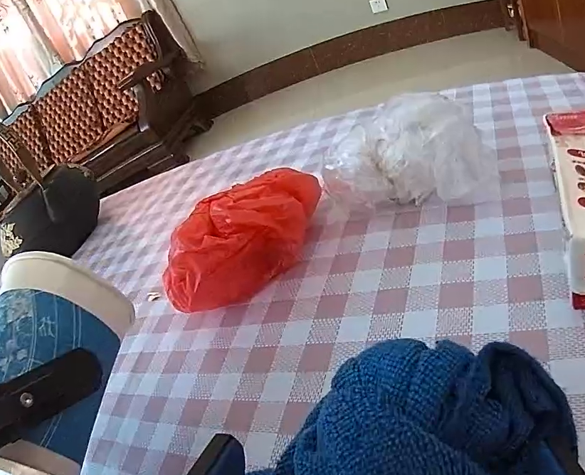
Measured from the camera, point [512, 281] is 0.163 meters away.
From point [512, 281] to point [112, 402] it is 0.222 meters.
The difference in camera distance, point [333, 335] minus point [60, 438], is 0.049 meters.
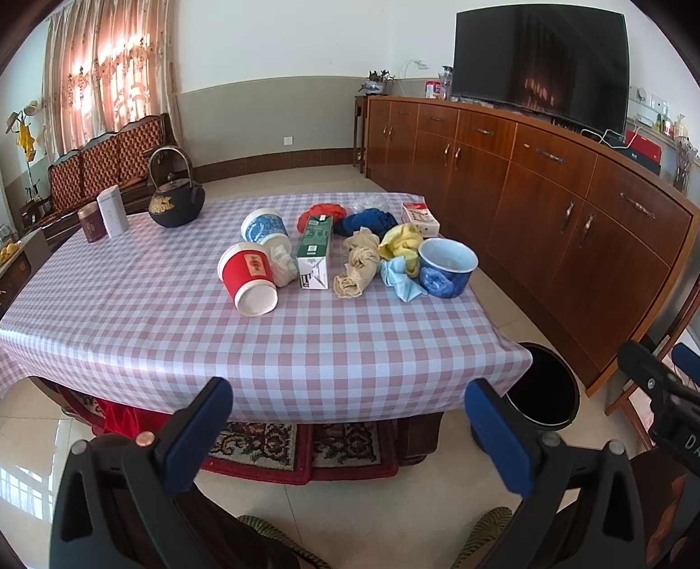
Measured from the camera, point [434, 170] is 1.440 meters away.
From point [434, 170] to point [330, 156] it is 1.597 meters.
The difference in camera distance, point [330, 156] minus point [460, 116], is 1.583 meters.
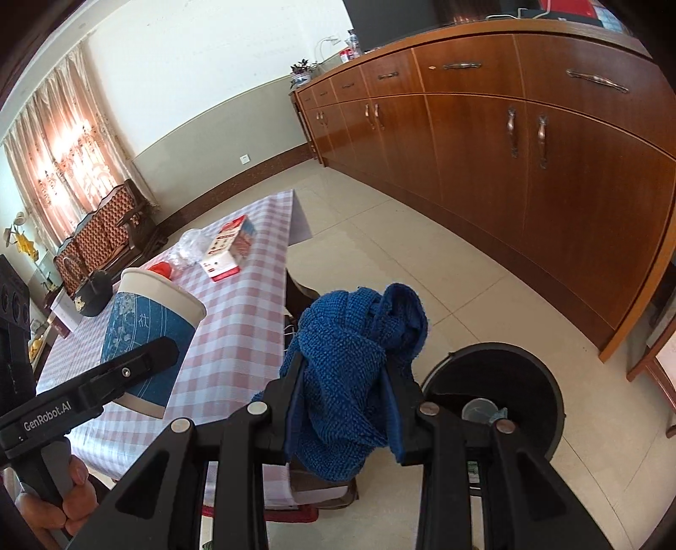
Measured from the camera, point [204, 276] is 0.361 meters away.
From point [434, 374] to point [207, 428] it is 0.365 meters.
The difference in camera distance, point [434, 374] minus point [207, 428], is 0.301 meters.
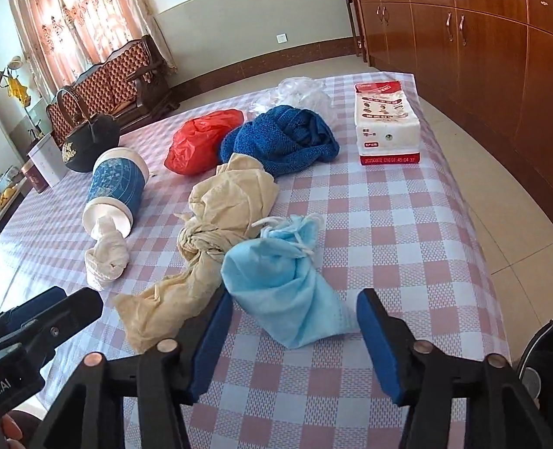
Measured from the camera, point [202, 267] is 0.141 meters away.
From point [202, 267] to point [276, 160] it is 0.116 meters.
The difference in camera distance, point [343, 190] minus point [485, 400], is 0.147 meters.
